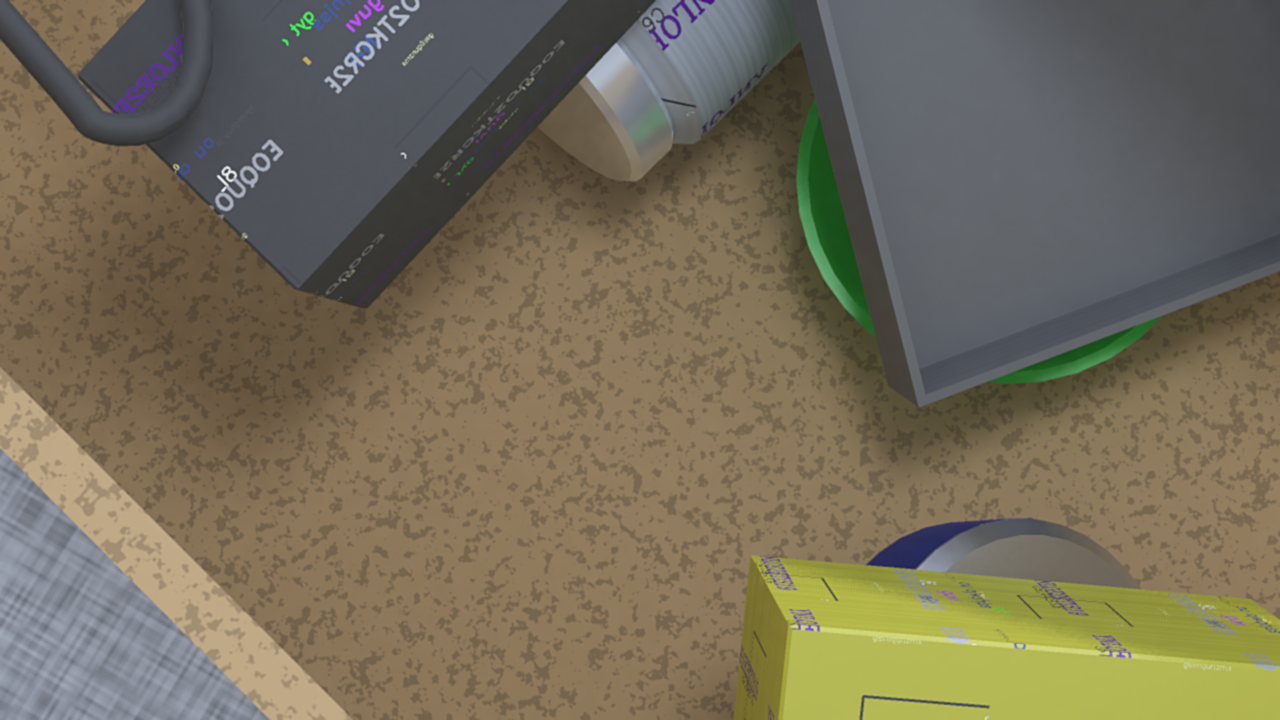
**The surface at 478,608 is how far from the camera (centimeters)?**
71.6 cm

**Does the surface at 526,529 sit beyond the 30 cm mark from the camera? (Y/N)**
Y

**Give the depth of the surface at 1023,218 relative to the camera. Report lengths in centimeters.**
68.6 cm

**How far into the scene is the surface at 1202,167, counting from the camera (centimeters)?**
69.7 cm

